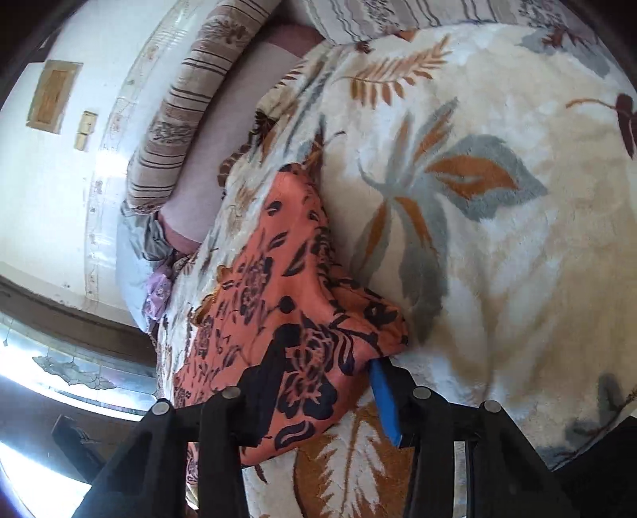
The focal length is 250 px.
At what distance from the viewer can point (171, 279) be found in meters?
0.734

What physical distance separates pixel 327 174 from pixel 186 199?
56.2 centimetres

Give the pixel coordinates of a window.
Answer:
(59, 370)

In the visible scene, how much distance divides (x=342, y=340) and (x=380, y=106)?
0.732ft

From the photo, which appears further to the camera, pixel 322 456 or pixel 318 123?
pixel 318 123

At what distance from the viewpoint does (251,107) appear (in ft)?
1.535

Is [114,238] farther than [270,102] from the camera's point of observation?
Yes

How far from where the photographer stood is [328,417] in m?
0.117

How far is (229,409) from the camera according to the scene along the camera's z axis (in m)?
0.069

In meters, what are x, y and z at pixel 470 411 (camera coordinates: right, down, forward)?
(0.053, 0.046, 0.066)

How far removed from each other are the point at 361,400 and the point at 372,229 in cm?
10.7

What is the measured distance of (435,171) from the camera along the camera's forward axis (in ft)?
0.398

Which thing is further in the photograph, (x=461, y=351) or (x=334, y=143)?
(x=334, y=143)

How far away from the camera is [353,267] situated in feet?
0.536

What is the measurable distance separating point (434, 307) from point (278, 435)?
12.1 centimetres

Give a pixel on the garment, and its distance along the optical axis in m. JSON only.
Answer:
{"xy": [254, 287], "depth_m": 0.218}

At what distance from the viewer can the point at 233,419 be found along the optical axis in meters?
0.068

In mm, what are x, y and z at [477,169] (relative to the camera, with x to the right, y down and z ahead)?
(82, -59, 101)

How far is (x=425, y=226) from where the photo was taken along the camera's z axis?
121 millimetres
